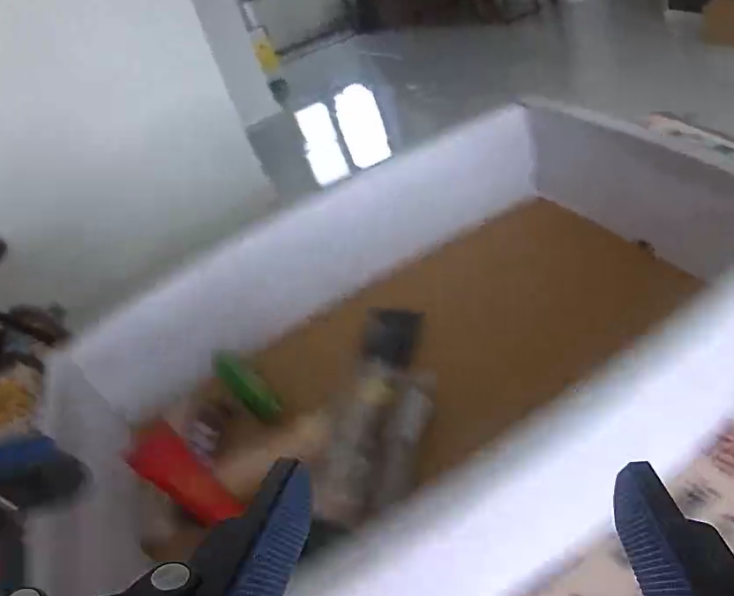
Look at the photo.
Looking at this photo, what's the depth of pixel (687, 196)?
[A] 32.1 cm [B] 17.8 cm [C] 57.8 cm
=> [A] 32.1 cm
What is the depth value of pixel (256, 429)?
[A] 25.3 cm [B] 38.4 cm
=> [B] 38.4 cm
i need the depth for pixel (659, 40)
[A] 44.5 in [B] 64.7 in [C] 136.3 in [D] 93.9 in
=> [D] 93.9 in
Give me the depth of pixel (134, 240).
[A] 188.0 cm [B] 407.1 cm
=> [A] 188.0 cm
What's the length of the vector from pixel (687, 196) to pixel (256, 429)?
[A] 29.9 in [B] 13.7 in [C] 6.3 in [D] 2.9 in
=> [B] 13.7 in
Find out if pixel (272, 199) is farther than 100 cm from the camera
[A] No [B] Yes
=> [B] Yes
